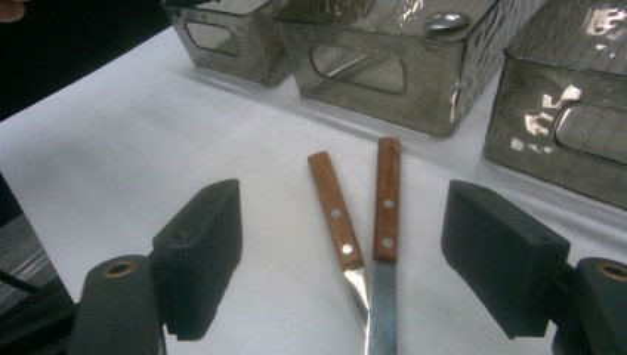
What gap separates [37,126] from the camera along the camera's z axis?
0.391 m

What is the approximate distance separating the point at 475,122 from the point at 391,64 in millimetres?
101

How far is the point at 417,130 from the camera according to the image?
0.801ft

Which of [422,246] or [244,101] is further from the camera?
[244,101]

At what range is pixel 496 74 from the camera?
10.63 inches

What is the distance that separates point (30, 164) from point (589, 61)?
53.6 centimetres

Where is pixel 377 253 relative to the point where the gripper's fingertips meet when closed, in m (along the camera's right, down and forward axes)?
(0.027, 0.036, 0.066)

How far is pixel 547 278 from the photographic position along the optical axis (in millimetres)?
67

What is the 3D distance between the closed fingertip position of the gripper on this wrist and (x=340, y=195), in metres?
0.100

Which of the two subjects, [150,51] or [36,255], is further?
[36,255]

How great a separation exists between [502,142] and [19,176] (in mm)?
439

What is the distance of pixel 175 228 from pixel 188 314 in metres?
0.019

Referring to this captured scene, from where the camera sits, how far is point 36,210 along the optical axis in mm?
288

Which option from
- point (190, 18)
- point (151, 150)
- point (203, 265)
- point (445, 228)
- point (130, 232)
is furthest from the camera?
point (190, 18)

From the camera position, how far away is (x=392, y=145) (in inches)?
9.04

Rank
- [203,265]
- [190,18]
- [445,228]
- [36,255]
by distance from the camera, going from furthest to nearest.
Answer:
[36,255], [190,18], [445,228], [203,265]

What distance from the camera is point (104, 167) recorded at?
308 mm

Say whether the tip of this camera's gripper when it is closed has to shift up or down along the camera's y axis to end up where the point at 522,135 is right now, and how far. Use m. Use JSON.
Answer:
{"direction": "up", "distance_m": 0.031}

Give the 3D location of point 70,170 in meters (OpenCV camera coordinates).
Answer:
(-0.241, -0.007, 0.316)

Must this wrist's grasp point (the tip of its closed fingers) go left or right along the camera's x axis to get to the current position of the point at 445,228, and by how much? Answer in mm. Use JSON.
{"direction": "right", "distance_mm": 33}

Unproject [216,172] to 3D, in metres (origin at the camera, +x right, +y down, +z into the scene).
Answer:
(-0.081, -0.004, 0.269)

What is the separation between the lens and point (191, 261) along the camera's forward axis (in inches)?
2.57

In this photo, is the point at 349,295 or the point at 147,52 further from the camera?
the point at 147,52

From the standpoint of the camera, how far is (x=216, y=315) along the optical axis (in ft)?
0.616

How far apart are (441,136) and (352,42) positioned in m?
0.094

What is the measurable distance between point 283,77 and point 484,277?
29.5 cm

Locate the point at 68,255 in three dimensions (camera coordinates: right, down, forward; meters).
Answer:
(-0.187, 0.060, 0.245)
